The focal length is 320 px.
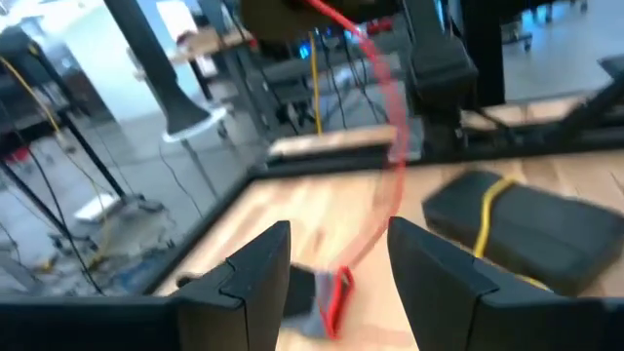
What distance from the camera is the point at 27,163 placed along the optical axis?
8.207 ft

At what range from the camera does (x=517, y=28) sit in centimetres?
326.3

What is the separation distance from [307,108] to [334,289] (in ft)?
9.275

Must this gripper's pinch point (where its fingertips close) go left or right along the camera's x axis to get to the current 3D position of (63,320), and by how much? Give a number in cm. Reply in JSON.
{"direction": "left", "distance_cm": 3.7}

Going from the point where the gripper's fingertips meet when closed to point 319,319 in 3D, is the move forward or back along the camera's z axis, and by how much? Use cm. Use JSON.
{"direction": "forward", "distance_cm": 19.4}

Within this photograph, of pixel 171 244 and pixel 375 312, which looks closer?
pixel 375 312

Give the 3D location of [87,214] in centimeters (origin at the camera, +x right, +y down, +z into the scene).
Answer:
(-182.9, 28.5, 251.6)

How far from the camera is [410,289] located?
0.087m

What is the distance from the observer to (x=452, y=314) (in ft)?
0.219

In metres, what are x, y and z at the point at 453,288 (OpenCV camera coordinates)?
(0.029, 0.023, 0.066)

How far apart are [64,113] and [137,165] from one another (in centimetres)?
165.3

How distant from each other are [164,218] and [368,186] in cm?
231.3

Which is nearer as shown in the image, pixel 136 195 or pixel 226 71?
pixel 226 71

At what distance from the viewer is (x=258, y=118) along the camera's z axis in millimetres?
2694

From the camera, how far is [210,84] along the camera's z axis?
3.478m

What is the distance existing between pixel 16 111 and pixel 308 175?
240.6 centimetres

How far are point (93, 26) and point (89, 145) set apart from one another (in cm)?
249.8

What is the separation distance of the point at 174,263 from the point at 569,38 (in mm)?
3661

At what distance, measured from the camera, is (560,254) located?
252mm

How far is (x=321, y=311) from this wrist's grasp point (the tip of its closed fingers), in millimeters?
227

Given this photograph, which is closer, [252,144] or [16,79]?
[16,79]

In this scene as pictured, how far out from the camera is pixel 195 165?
10.614 ft

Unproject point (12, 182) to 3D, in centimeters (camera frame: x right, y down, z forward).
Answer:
(-207.9, 2.9, 214.9)

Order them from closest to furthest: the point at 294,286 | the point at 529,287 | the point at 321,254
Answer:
1. the point at 529,287
2. the point at 294,286
3. the point at 321,254

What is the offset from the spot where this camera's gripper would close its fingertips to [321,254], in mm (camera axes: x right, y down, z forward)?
(-2, 77, 290)

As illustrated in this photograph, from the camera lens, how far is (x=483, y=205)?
0.323 m

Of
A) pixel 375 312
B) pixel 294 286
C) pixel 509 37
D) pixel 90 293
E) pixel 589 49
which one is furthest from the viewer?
pixel 509 37
